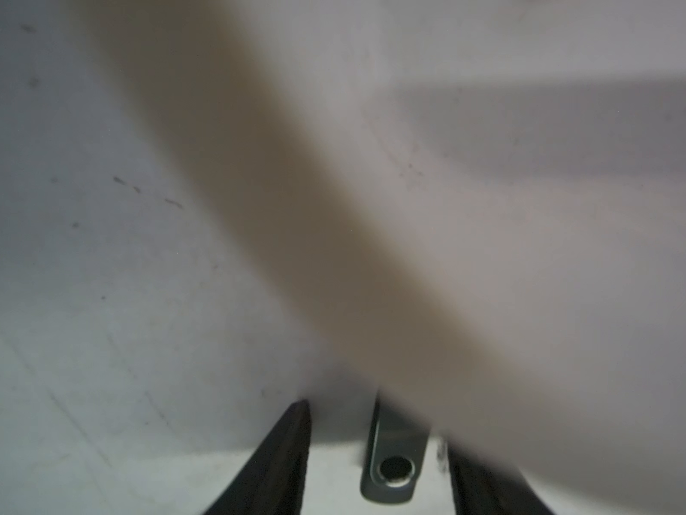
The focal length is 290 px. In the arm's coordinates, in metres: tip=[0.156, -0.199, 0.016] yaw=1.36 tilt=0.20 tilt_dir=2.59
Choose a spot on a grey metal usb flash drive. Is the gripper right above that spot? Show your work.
Grey metal usb flash drive: at (391, 468)
Going straight down, the gripper lands at: (384, 417)
Offset right in the picture ≈ 0.002 m
Offset up in the picture ≈ -0.015 m
Picture right, in the arm's axes = (cos(yaw), sin(yaw)) = (cos(1.36), sin(1.36)) = (0.209, 0.978)
Picture up, in the arm's axes = (-sin(yaw), cos(yaw)) = (-0.978, 0.209)
Move = offset right × picture right + offset up × picture up = 0.002 × (0.209, 0.978) + (-0.015) × (-0.978, 0.209) = (0.015, -0.001) m
Goal = tip + move = (0.156, -0.199) + (0.015, -0.001) = (0.171, -0.200) m
Distance to move = √(0.015² + (-0.001)²) = 0.015 m
Lined up (within 0.02 m)? 0.015 < 0.02, so yes
